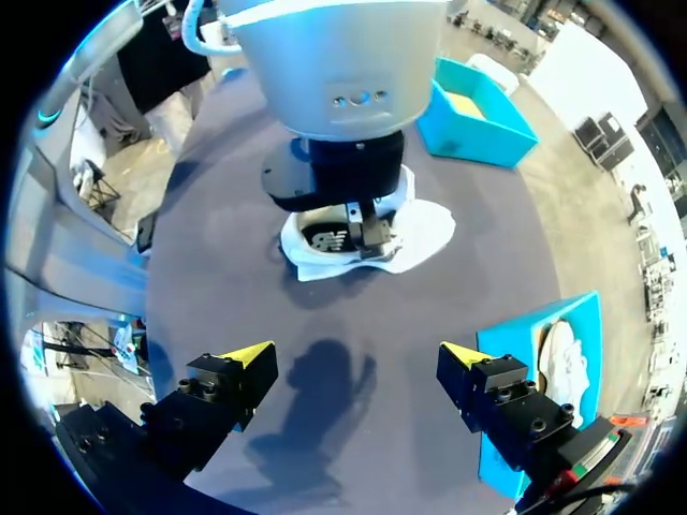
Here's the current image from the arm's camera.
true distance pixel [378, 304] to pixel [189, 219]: 408 mm
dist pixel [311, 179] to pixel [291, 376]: 294 mm
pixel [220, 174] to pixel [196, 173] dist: 73 mm
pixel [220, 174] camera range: 397 mm
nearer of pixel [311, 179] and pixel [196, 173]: pixel [311, 179]
